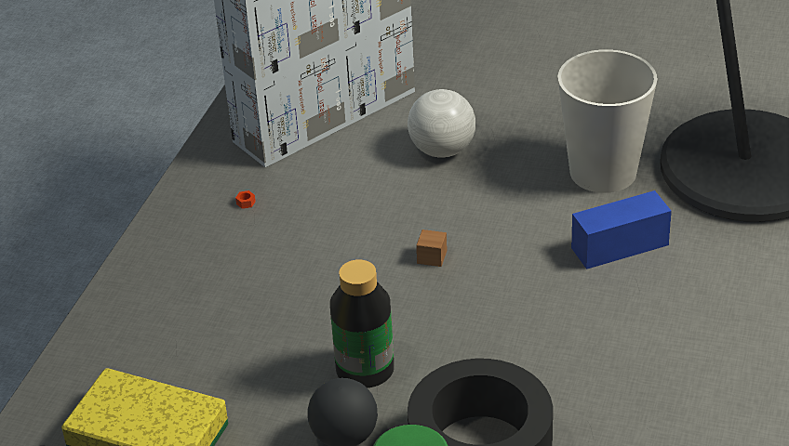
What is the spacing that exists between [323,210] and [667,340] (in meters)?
0.359

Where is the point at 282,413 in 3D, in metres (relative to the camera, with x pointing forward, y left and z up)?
(1.403, 0.093, -0.159)

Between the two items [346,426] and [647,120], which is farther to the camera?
[647,120]

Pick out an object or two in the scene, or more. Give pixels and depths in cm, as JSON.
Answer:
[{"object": "block", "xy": [621, 229], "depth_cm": 151.1}, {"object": "bottle", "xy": [362, 326], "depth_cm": 137.7}]

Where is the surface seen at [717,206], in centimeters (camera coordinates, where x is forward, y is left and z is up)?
(156.3, -30.0, 1.5)

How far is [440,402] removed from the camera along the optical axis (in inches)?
53.44

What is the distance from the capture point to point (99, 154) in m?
2.758

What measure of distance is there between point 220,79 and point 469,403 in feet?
5.314

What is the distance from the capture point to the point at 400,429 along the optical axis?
1.232 meters

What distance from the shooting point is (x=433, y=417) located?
4.352ft

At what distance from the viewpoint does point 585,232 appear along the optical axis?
1.504 meters

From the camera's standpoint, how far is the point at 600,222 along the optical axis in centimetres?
151.2

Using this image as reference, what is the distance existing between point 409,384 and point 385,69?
40.6cm

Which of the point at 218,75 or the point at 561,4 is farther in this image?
the point at 218,75

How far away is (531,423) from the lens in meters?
1.317

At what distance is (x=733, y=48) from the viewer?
5.035ft

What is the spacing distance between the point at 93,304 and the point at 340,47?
1.154ft
